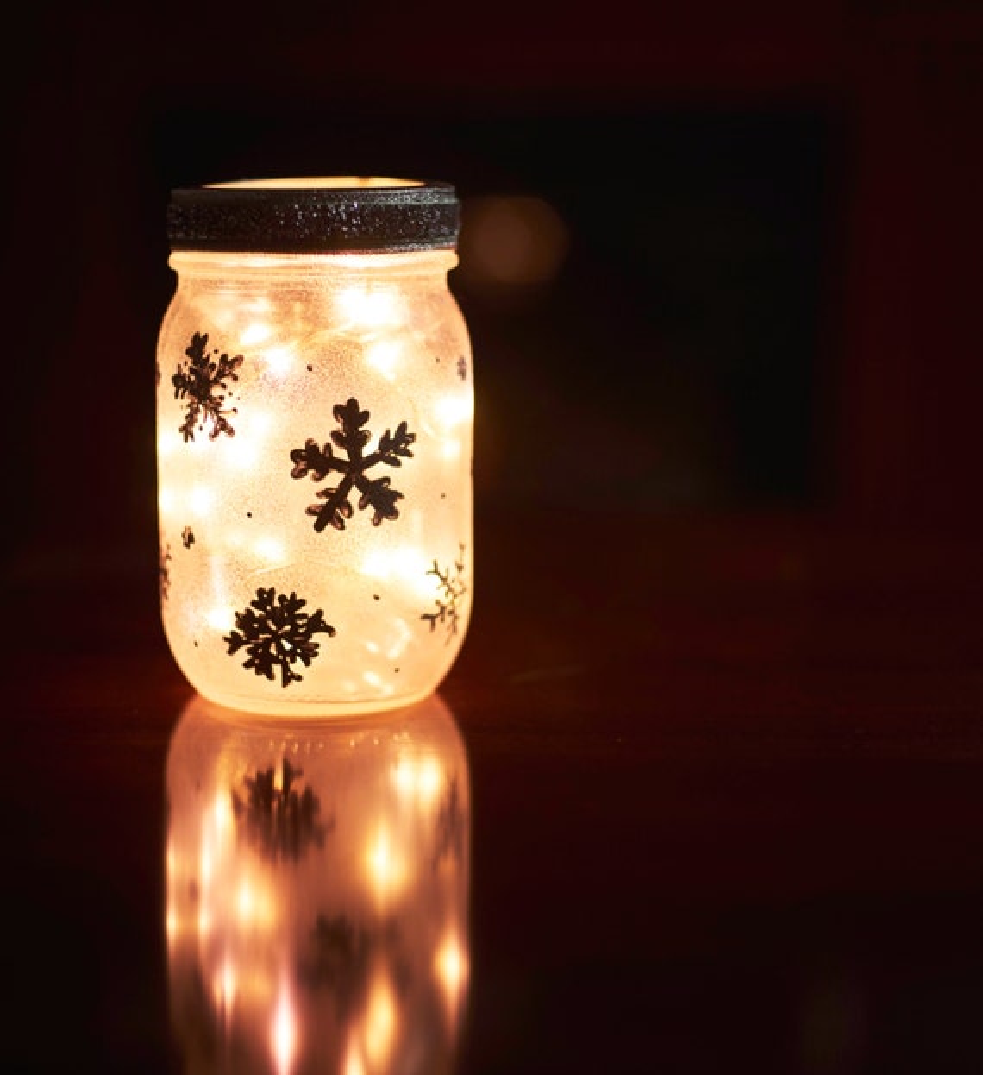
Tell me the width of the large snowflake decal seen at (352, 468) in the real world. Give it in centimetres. 3.2
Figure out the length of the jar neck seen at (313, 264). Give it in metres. 0.071
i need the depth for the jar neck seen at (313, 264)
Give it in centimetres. 67.1
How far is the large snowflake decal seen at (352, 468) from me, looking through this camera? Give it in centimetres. 67.9
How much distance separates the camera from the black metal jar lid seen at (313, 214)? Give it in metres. 0.663
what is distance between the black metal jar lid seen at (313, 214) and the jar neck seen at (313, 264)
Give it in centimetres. 1.4
